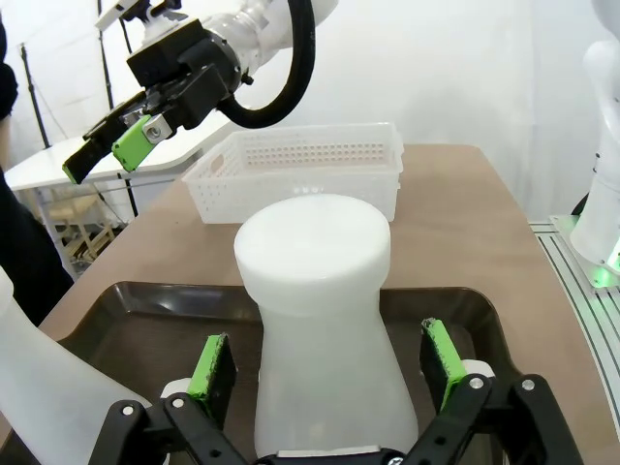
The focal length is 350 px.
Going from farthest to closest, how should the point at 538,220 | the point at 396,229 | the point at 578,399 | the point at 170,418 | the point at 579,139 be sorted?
the point at 538,220 → the point at 579,139 → the point at 396,229 → the point at 578,399 → the point at 170,418

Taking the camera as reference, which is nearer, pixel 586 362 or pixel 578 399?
pixel 578 399

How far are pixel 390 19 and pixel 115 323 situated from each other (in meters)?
1.262

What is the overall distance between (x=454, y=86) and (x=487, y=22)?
29.3cm

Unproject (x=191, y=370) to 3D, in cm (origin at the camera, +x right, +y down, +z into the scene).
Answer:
(-9.8, 11.0, 26.4)

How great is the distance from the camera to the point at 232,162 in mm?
589

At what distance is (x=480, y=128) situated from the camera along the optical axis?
1.247 meters

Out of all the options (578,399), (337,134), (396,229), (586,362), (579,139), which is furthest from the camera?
(579,139)

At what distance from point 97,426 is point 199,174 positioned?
0.365 m

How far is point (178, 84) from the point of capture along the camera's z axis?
247mm

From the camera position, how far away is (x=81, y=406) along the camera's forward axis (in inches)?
5.87

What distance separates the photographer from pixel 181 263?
0.395 m

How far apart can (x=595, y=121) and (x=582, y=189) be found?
0.326m

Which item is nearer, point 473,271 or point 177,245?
point 473,271

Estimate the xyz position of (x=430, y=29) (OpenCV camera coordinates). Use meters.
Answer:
(0.437, -0.752, 1.070)

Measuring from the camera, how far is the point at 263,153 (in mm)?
606

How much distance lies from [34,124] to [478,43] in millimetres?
3189

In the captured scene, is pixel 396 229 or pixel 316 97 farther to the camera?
pixel 316 97

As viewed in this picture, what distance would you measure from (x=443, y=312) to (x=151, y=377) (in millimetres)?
255

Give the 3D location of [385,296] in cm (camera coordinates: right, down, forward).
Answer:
(6.4, 5.1, 29.1)

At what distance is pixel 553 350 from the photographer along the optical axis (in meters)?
0.242

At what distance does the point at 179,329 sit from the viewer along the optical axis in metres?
0.303

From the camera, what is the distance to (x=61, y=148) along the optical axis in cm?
142.9
